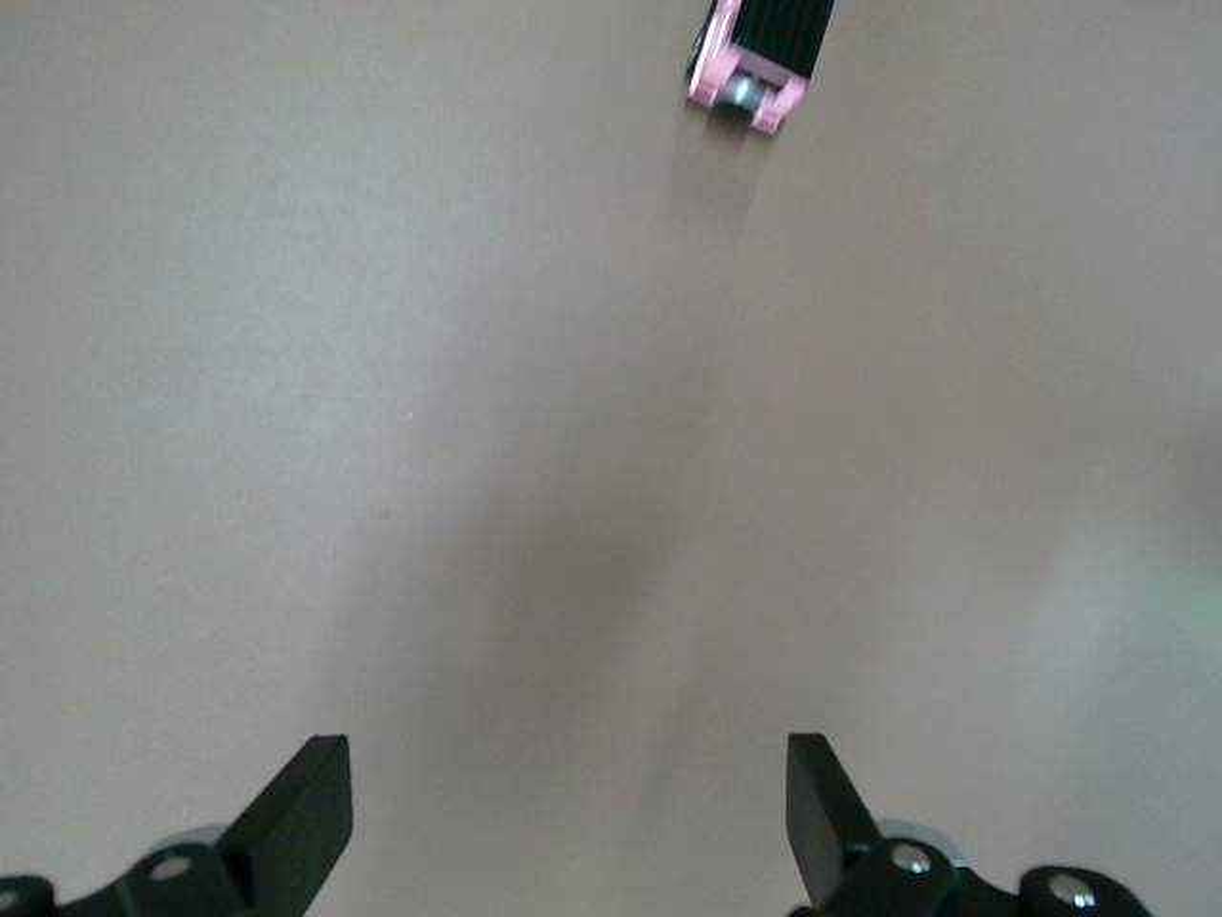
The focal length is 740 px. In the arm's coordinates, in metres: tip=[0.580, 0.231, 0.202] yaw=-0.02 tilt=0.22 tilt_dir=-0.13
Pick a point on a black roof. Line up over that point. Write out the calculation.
Black roof: pixel (783, 29)
Spot straight below the gripper: (504, 546)
Error right in the picture: about 0.131 m
Error up in the picture: about 0.239 m
Picture right, in the arm's axes = (cos(yaw), sin(yaw)) = (cos(-0.02), sin(-0.02)) = (1.000, -0.020)
Picture up, in the arm's axes = (-sin(yaw), cos(yaw)) = (0.020, 1.000)
Move = error right * picture right + error up * picture up = 0.131 * (1.000, -0.020) + 0.239 * (0.020, 1.000) = (0.136, 0.236) m
Goal = tip + move = (0.580, 0.231) + (0.136, 0.236) = (0.716, 0.467) m
Length of the move = sqrt(0.136^2 + 0.236^2) = 0.272 m
Lined up already (within 0.02 m)? 0.272 >= 0.02, so no
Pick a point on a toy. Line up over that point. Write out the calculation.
Toy: pixel (753, 56)
Spot straight below the gripper: (504, 546)
Error right in the picture: about 0.116 m
Error up in the picture: about 0.226 m
Picture right, in the arm's axes = (cos(yaw), sin(yaw)) = (cos(-0.02), sin(-0.02)) = (1.000, -0.020)
Picture up, in the arm's axes = (-sin(yaw), cos(yaw)) = (0.020, 1.000)
Move = error right * picture right + error up * picture up = 0.116 * (1.000, -0.020) + 0.226 * (0.020, 1.000) = (0.121, 0.224) m
Goal = tip + move = (0.580, 0.231) + (0.121, 0.224) = (0.701, 0.455) m
Length of the move = sqrt(0.121^2 + 0.224^2) = 0.255 m
Lined up already (within 0.02 m)? 0.255 >= 0.02, so no
